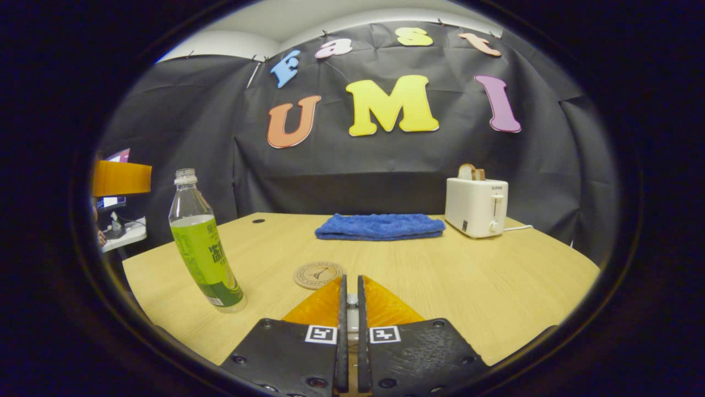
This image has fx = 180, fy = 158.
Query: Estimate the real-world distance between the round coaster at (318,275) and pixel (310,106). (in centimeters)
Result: approx. 79.4 cm
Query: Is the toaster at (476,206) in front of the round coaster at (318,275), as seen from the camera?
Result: no
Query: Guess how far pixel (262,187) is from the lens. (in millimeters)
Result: approx. 807 mm
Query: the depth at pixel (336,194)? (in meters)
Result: approx. 0.699 m
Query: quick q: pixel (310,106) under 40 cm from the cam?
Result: no
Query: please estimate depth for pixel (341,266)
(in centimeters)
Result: approx. 30.4 cm
